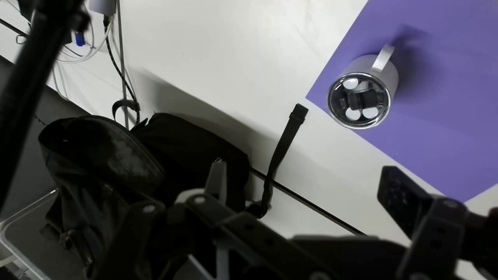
Prompt: Can u tell how long the cup at pixel <383, 68> is
Give it in millimetres. Say it as you would aloud.
Response: One hundred fifteen millimetres.

Prompt: Any idea how wide the cup at pixel <383, 68> is? Give it in millimetres. Say it as you would aloud.
Response: Seventy-six millimetres.

